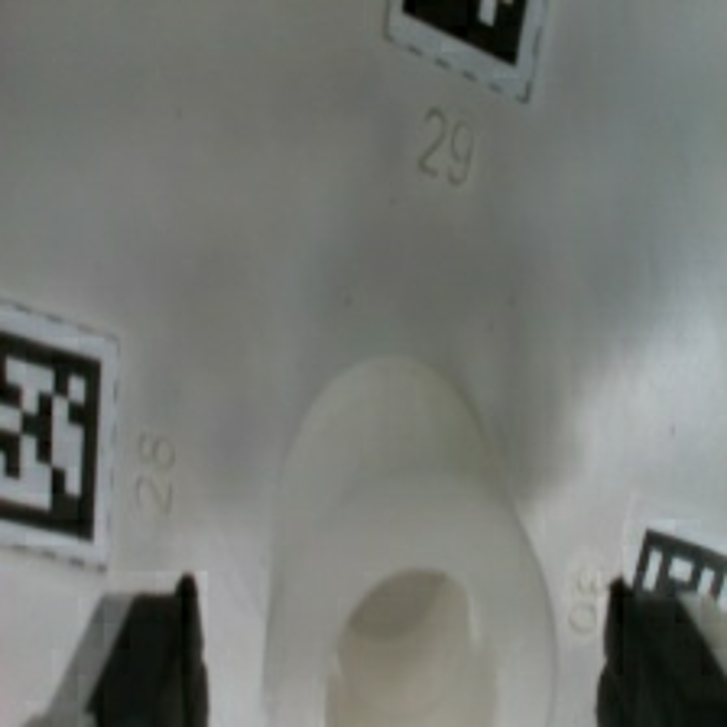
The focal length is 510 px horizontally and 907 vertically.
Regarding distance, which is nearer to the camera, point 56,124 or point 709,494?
point 56,124

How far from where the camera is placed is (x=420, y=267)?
0.097 meters

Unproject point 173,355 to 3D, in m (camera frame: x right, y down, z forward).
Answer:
(-0.036, 0.000, 0.095)

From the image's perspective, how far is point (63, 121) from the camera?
8.6 centimetres

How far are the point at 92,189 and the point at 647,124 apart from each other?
10.0cm

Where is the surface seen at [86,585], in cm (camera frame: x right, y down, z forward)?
(-5.6, 2.5, 10.1)

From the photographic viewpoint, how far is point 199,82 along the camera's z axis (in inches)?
3.43

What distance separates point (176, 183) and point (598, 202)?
0.255ft

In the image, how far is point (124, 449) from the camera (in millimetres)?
97

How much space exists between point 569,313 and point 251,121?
0.064m

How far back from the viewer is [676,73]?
0.314 feet

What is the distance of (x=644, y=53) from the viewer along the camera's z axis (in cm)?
9.4

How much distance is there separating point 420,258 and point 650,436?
0.055 m

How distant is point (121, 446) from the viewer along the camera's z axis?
97 millimetres

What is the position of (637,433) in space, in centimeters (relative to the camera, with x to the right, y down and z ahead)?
(5.6, 0.9, 10.8)

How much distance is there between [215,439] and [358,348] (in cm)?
2.9

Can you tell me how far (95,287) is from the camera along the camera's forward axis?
3.58 inches

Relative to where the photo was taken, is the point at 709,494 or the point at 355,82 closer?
the point at 355,82

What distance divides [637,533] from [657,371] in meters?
0.021

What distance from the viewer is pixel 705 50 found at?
3.76 inches
